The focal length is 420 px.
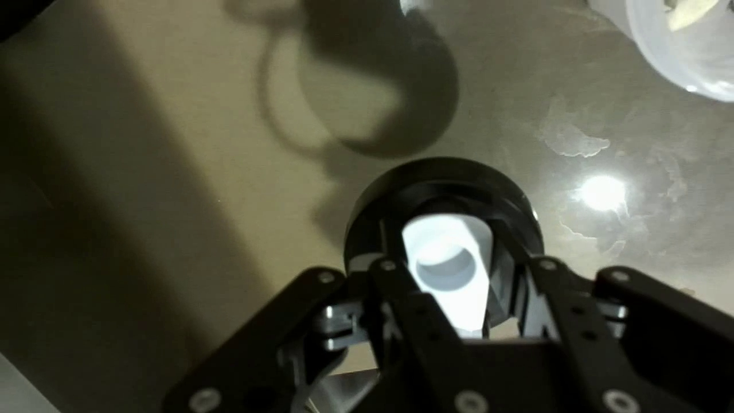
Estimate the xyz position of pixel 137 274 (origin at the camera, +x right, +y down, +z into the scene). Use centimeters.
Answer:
(-23.7, 6.8, 43.0)

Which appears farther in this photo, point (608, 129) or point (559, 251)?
point (559, 251)

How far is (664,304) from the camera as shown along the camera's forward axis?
0.108 metres

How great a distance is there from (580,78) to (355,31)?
14.5cm

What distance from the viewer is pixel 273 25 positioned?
0.936 feet

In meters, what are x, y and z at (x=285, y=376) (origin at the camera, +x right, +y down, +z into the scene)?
(-0.019, 0.037, 0.093)

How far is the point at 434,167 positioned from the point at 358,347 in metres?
0.287

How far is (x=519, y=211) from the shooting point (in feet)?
0.568

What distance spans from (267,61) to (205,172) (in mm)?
115

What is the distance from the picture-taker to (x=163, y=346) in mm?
469

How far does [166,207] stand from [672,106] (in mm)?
397

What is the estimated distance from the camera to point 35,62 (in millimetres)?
335

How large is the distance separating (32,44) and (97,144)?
85mm

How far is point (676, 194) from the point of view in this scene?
285 mm

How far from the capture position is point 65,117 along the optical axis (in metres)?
0.355

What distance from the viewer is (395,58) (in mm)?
280

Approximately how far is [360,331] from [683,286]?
30.8 centimetres

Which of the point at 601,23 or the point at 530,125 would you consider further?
the point at 530,125

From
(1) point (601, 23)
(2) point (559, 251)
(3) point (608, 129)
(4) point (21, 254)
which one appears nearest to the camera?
(1) point (601, 23)

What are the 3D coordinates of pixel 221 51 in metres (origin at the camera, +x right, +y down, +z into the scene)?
(-0.106, -0.112, 0.301)

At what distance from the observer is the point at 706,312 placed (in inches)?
4.13

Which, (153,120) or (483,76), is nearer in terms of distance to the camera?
(483,76)

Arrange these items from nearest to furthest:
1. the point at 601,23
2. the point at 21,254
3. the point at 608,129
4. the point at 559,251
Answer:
1. the point at 601,23
2. the point at 608,129
3. the point at 559,251
4. the point at 21,254
